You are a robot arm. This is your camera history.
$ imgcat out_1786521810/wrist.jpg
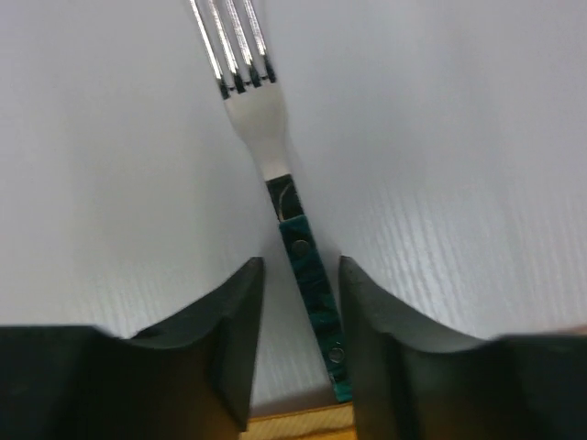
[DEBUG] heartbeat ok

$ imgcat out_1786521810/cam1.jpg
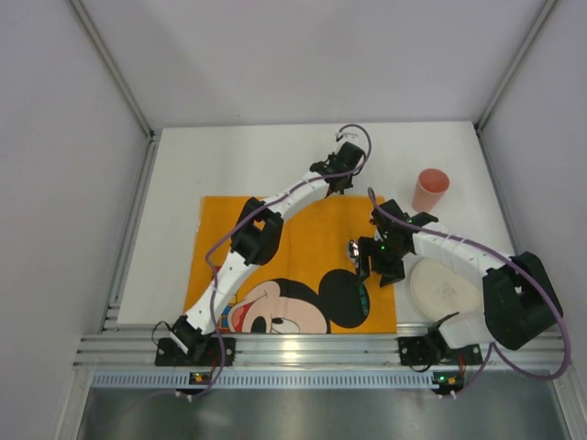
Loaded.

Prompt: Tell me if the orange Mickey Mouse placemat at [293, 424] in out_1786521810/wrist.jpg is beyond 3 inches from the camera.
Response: Yes.

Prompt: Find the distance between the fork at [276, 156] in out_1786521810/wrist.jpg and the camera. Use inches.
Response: 5.7 inches.

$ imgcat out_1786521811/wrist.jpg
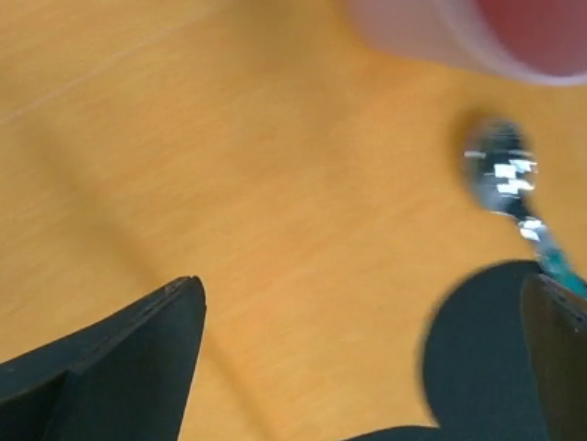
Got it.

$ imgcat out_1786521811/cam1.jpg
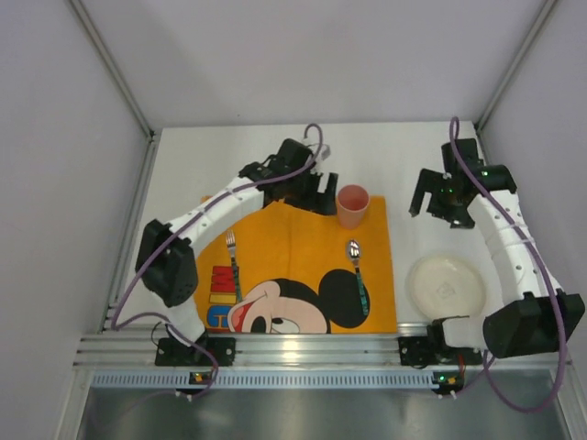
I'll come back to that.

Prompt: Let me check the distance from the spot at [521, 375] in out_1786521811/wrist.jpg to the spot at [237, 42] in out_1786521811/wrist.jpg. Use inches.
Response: 10.2 inches.

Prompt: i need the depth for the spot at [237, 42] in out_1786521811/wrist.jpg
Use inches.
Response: 10.6 inches.

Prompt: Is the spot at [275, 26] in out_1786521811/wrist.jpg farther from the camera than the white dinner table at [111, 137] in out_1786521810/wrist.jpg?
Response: Yes.

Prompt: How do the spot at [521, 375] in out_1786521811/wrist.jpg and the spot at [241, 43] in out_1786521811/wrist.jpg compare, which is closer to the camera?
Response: The spot at [241, 43] in out_1786521811/wrist.jpg.

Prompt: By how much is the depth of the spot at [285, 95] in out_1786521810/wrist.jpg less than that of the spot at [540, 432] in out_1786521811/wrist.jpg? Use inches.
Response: 8.7 inches.

